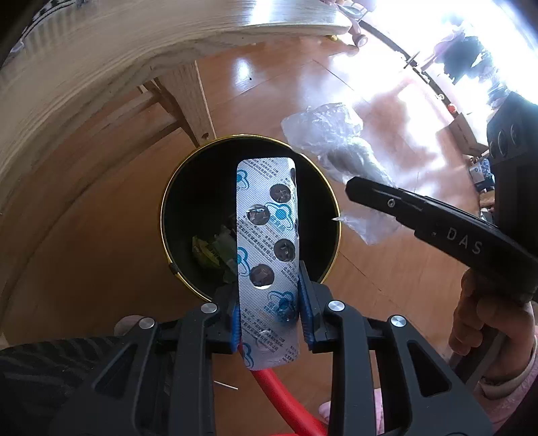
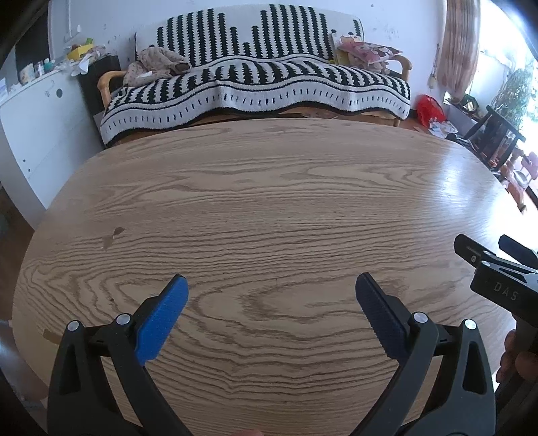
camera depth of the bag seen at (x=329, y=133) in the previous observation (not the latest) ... 16 centimetres.
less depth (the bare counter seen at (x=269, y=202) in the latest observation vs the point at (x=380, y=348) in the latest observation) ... The point at (x=380, y=348) in the latest observation.
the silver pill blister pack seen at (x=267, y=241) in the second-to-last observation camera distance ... 10 centimetres.
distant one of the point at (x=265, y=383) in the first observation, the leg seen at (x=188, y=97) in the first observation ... The point at (x=265, y=383) in the first observation.
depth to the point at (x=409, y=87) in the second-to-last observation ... 141 centimetres.
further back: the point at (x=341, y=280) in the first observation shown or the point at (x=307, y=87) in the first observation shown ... The point at (x=307, y=87) in the first observation shown.
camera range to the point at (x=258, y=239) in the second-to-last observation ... 10 centimetres.
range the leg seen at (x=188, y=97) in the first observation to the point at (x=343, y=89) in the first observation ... 102 centimetres.
